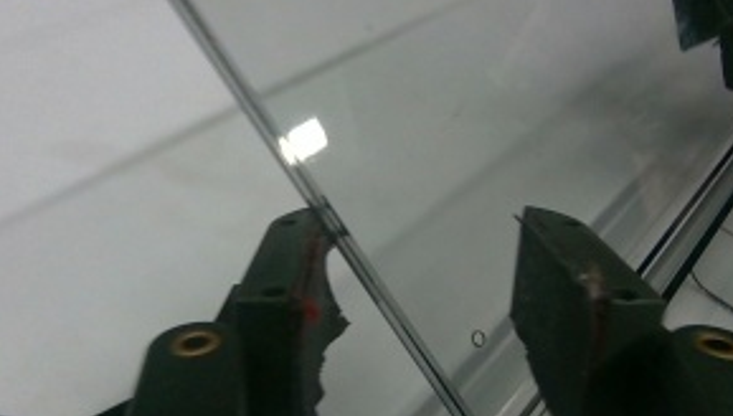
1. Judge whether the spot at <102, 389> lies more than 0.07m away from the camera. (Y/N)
Y
